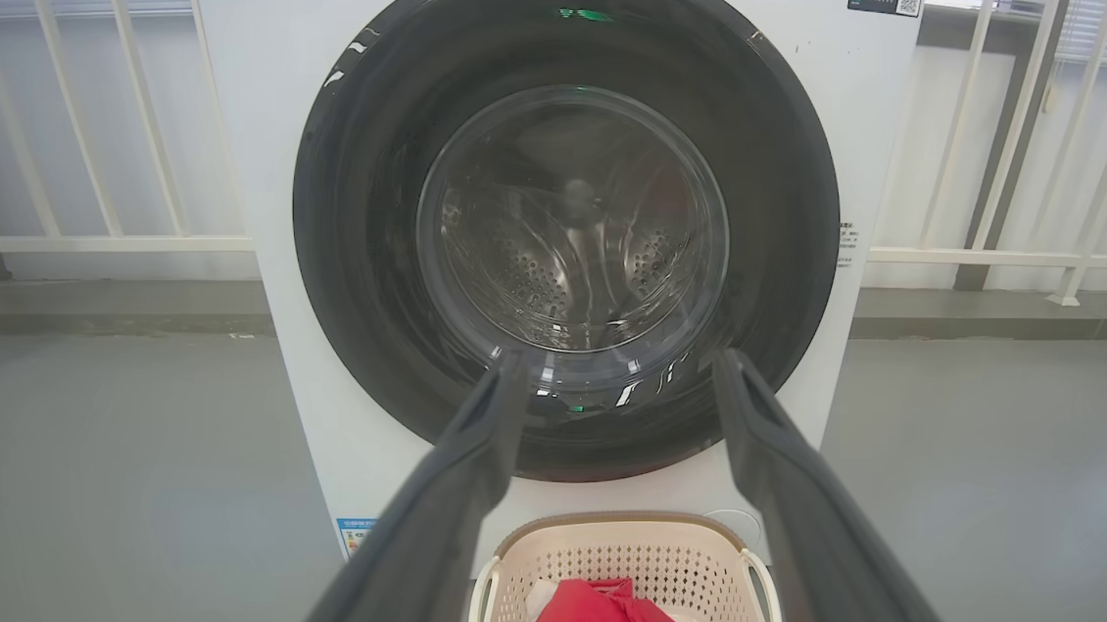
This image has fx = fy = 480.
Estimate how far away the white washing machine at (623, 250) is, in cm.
47.6
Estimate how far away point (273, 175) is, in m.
0.419
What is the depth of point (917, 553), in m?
0.737
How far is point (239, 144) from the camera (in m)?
0.406
